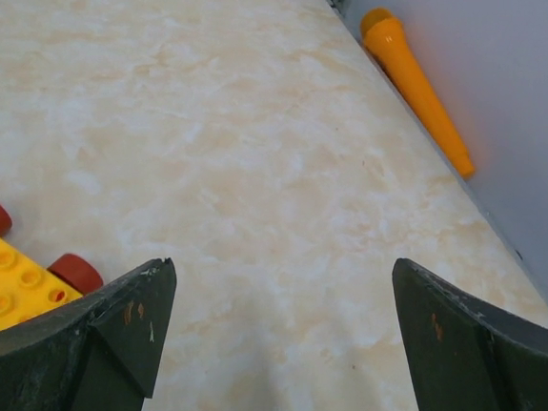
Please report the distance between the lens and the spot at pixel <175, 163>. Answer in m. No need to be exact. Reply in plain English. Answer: I'd say 0.30 m.
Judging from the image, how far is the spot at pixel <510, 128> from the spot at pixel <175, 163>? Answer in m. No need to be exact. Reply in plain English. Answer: Looks like 0.30 m.
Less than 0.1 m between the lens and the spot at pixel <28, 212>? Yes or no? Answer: No
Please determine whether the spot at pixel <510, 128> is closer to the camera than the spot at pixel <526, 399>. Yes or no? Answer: No
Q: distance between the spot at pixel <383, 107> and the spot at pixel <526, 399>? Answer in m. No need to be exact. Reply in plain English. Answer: ~0.37 m
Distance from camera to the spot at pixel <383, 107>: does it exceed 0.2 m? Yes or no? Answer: Yes
